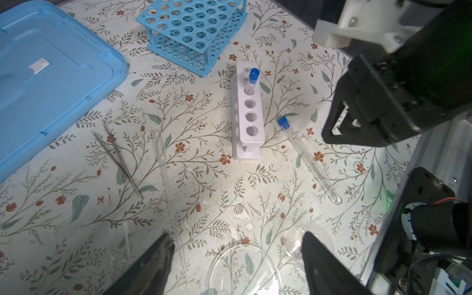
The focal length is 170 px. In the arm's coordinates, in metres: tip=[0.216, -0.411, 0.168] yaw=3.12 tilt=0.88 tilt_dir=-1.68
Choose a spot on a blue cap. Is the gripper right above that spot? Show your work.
Blue cap: pixel (282, 121)
Going straight down, the gripper lands at: (223, 232)
Error right in the picture ≈ 0.099 m
Error up in the picture ≈ 0.165 m
Picture right, in the arm's axes = (cos(yaw), sin(yaw)) = (cos(3.12), sin(3.12)) = (-1.000, 0.022)
Picture up, in the arm's axes = (-sin(yaw), cos(yaw)) = (-0.022, -1.000)
Move = error right × picture right + error up × picture up = 0.099 × (-1.000, 0.022) + 0.165 × (-0.022, -1.000) = (-0.103, -0.163) m
Target = tip + move = (0.216, -0.411) + (-0.103, -0.163) = (0.113, -0.574) m
Distance to move = √((-0.103)² + (-0.163)²) = 0.193 m
Lined up (within 0.02 m)? 0.193 ≥ 0.02, so no
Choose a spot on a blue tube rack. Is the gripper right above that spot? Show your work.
Blue tube rack: pixel (190, 28)
Going straight down, the gripper lands at: (223, 232)
Error right in the picture ≈ -0.066 m
Error up in the picture ≈ 0.300 m
Picture right, in the arm's axes = (cos(yaw), sin(yaw)) = (cos(3.12), sin(3.12)) = (-1.000, 0.022)
Picture up, in the arm's axes = (-sin(yaw), cos(yaw)) = (-0.022, -1.000)
Move = error right × picture right + error up × picture up = -0.066 × (-1.000, 0.022) + 0.300 × (-0.022, -1.000) = (0.059, -0.301) m
Target = tip + move = (0.216, -0.411) + (0.059, -0.301) = (0.275, -0.712) m
Distance to move = √(0.059² + (-0.301)²) = 0.307 m
Lined up (within 0.02 m)? 0.307 ≥ 0.02, so no
